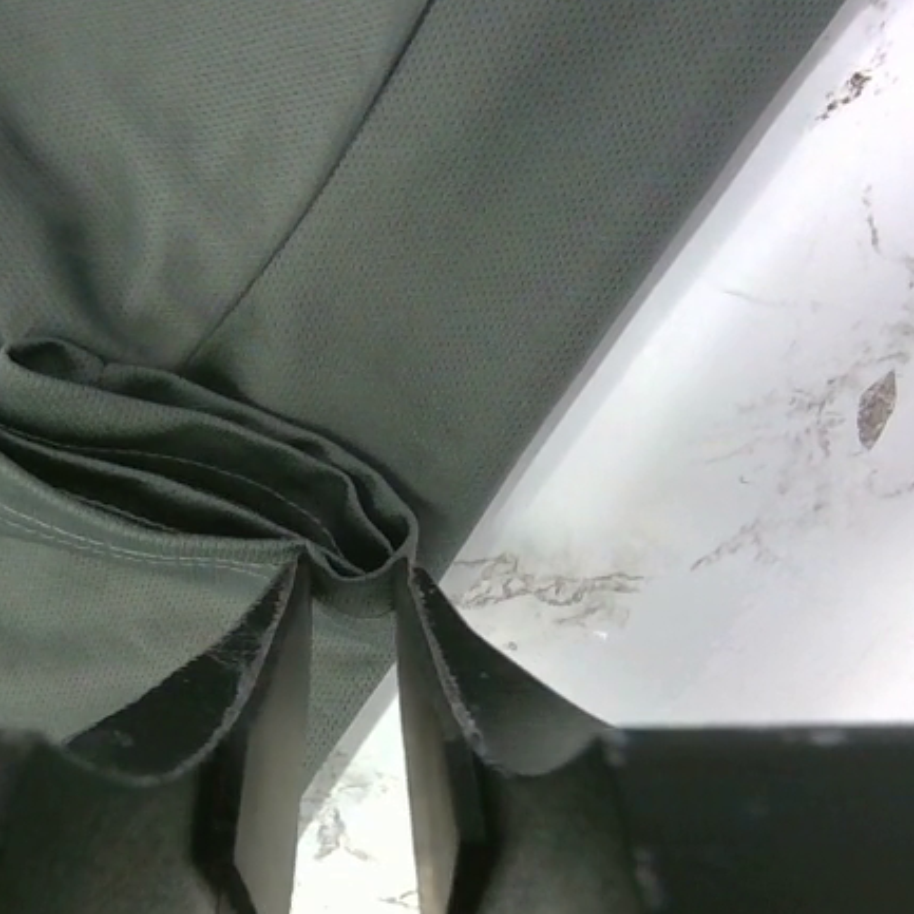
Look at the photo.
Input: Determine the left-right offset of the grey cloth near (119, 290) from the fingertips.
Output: Left 0.045 m.
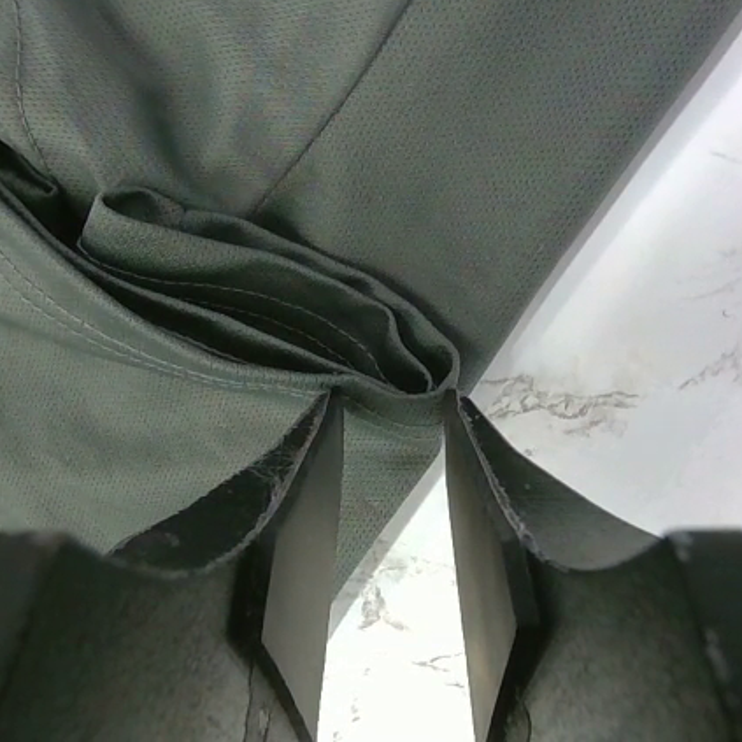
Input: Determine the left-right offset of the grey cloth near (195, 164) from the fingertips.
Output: Left 0.045 m.
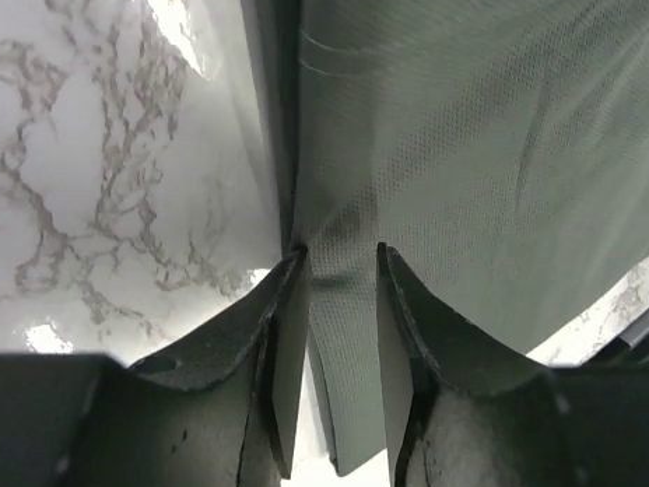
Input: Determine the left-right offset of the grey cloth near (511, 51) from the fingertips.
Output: Right 0.049 m.
